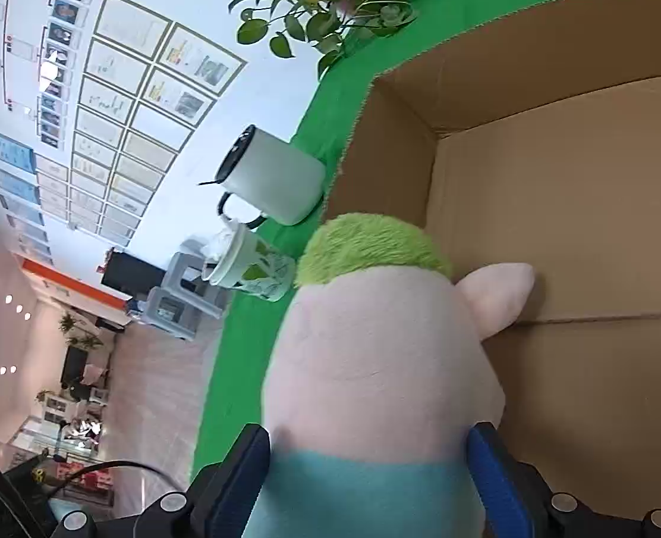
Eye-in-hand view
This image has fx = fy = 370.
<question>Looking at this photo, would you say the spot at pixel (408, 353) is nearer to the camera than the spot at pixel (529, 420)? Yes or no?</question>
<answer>yes</answer>
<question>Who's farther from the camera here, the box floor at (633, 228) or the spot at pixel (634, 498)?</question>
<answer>the box floor at (633, 228)</answer>
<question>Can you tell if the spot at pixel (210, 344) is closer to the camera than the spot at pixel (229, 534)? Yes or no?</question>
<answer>no</answer>
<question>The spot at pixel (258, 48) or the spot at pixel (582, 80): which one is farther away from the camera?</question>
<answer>the spot at pixel (258, 48)</answer>
